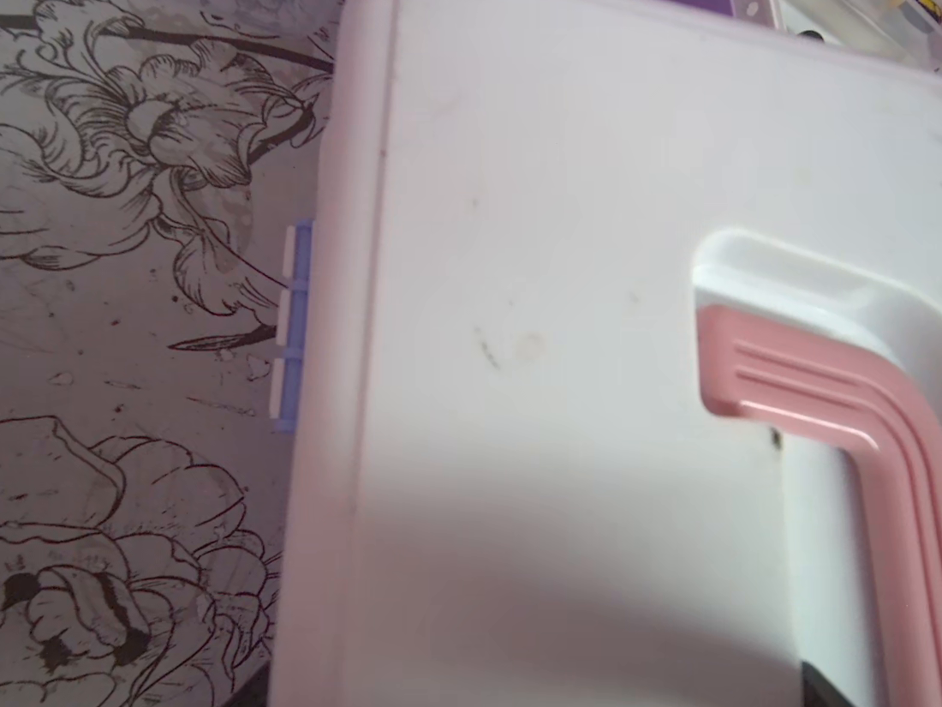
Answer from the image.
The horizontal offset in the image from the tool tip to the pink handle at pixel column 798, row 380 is 1.6 inches right.
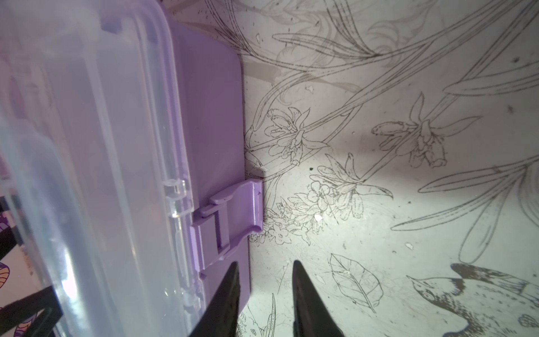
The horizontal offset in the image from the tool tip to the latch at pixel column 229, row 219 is 1.1 inches left.
